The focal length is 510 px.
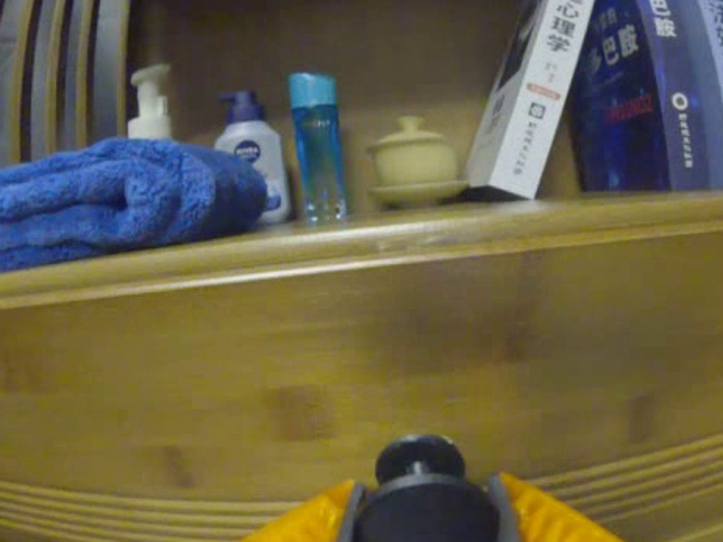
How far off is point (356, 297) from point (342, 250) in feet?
0.05

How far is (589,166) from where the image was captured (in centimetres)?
42.8

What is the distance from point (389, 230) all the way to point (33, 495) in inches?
7.74

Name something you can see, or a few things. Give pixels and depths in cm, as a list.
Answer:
- countertop (667, 211): 14.2 cm
- folded blue towel (91, 202): 21.6 cm
- lidded cup (411, 164): 38.4 cm
- wooden drawer (419, 364): 14.8 cm

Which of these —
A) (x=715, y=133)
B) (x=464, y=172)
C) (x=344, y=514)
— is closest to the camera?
(x=344, y=514)

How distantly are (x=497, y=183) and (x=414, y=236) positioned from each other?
0.20 metres

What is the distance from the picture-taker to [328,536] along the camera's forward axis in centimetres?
11.0

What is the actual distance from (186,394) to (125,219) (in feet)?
0.36

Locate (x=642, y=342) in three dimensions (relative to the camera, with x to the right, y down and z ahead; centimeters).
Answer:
(8.8, 2.6, 14.3)

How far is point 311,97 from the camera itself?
1.320ft

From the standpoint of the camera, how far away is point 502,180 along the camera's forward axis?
1.055 ft

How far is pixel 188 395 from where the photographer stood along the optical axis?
15.4 cm

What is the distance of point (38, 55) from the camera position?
32.2 centimetres

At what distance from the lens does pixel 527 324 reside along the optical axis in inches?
5.68

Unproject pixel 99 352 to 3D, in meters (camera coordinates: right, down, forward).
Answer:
(-0.089, 0.030, 0.154)

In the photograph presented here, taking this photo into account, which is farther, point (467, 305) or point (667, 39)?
point (667, 39)

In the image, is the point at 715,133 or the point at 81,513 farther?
the point at 715,133

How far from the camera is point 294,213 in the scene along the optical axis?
0.48m
